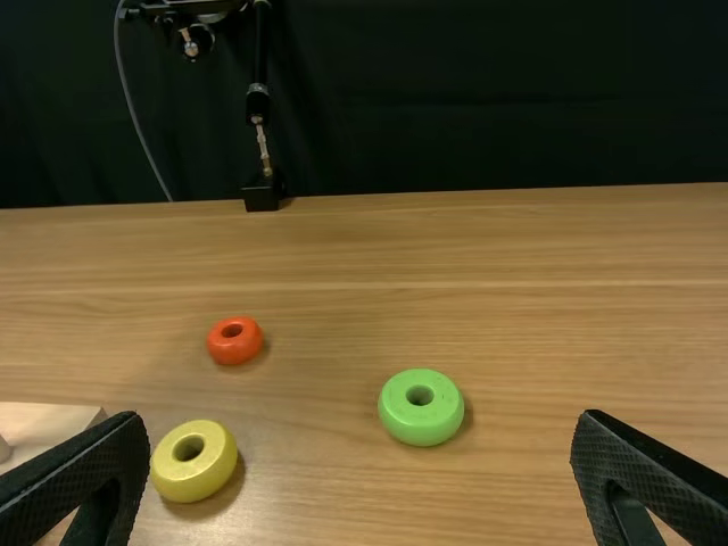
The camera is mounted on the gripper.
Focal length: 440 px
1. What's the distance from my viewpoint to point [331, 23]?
~63.1 centimeters
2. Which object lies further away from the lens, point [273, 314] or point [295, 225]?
point [295, 225]
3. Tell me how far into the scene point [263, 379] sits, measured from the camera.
~32.7 centimeters
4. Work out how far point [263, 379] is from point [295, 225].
~26.4 centimeters
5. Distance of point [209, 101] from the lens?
~68.3 centimeters
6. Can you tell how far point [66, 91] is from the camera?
~71.2 centimeters
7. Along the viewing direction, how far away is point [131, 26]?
~64.3 centimeters
